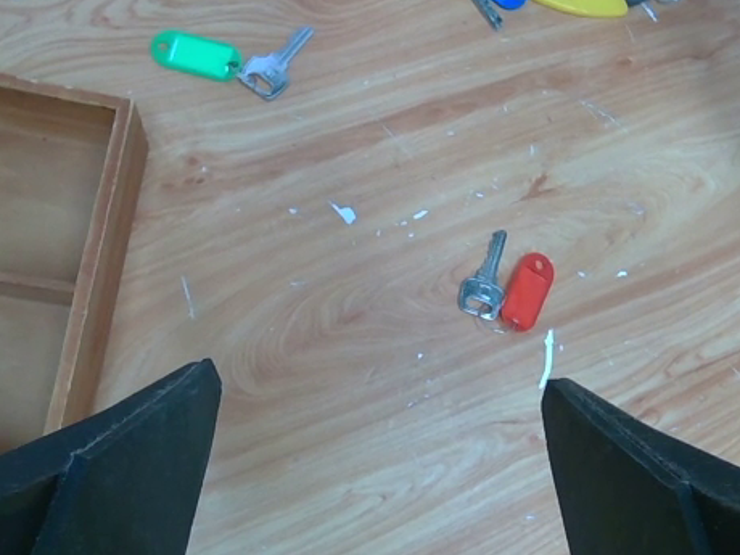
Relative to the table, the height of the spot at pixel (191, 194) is 0.000 m.
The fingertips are 0.176 m off the table.
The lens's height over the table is 0.323 m.
